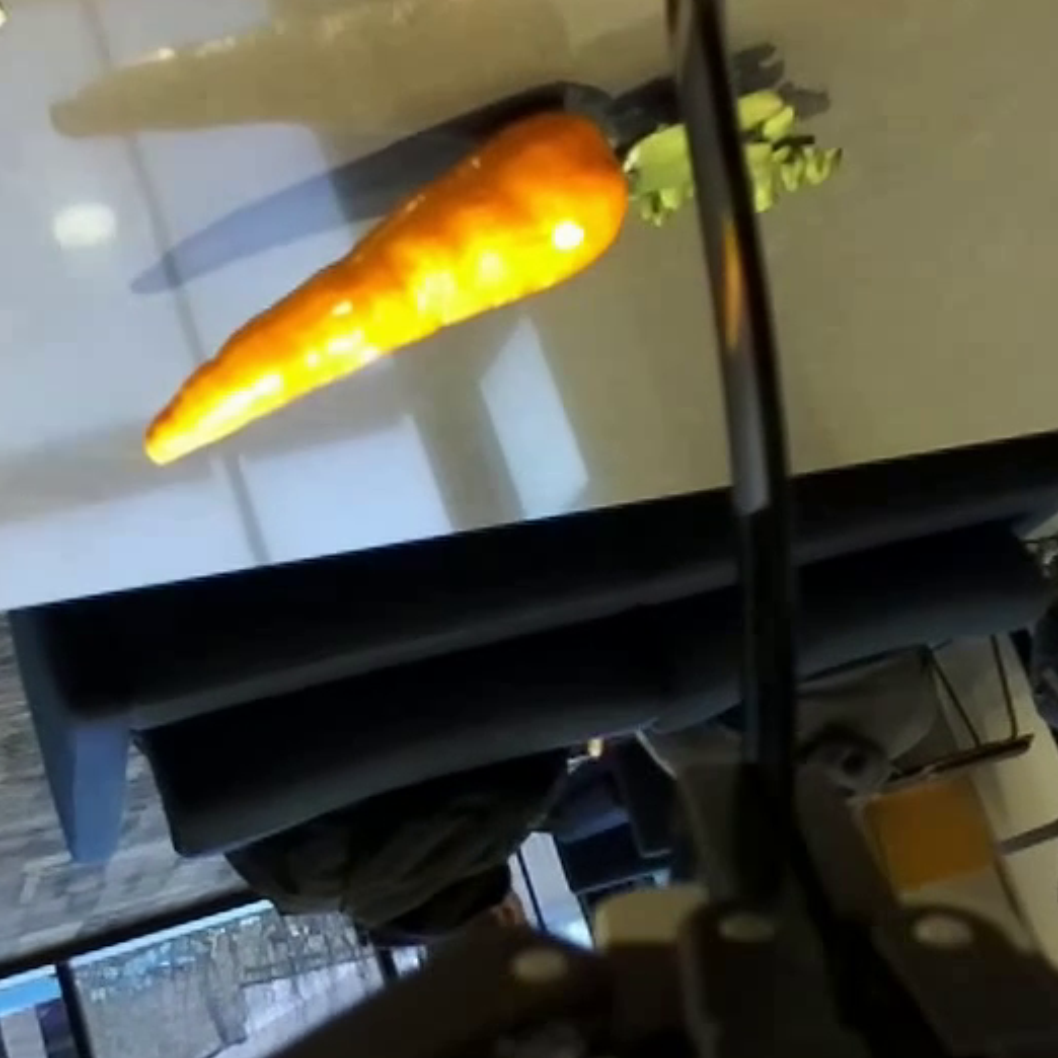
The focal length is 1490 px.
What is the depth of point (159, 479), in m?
0.518
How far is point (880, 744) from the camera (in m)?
2.449
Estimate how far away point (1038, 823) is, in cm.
483.2
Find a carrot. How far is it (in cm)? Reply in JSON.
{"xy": [511, 221], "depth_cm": 36.6}
